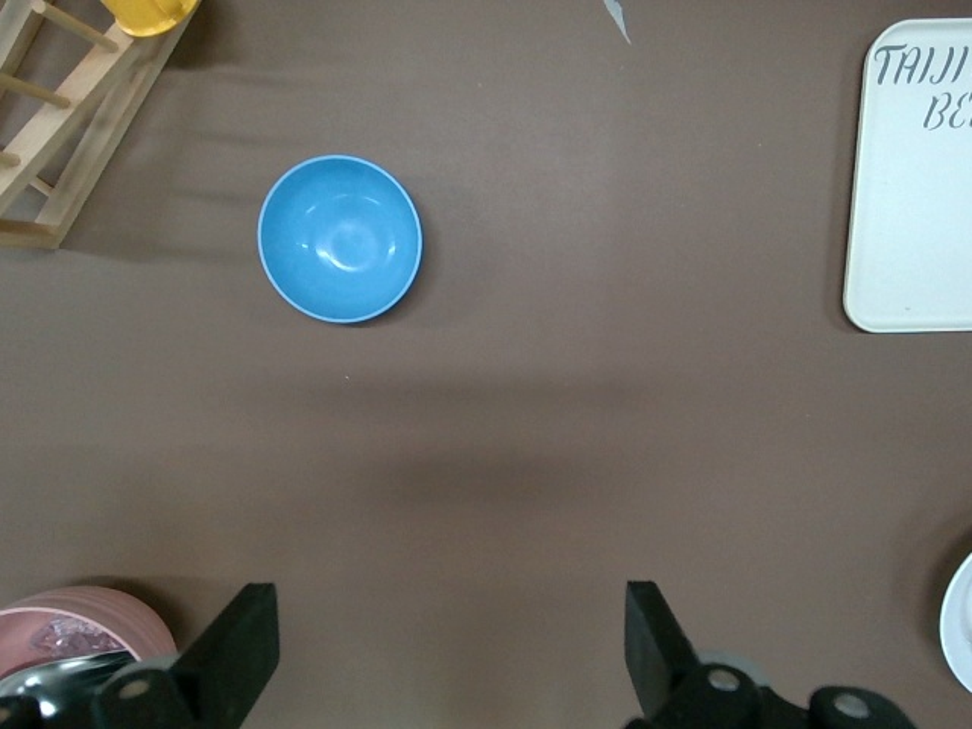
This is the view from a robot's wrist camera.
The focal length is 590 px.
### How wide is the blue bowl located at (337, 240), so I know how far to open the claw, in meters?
Approximately 0.135 m.

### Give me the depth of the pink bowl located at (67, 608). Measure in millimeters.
Approximately 525 mm.

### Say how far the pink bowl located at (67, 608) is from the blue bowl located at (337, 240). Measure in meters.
Approximately 0.411 m.

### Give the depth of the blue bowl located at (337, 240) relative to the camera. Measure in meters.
Approximately 0.522 m.

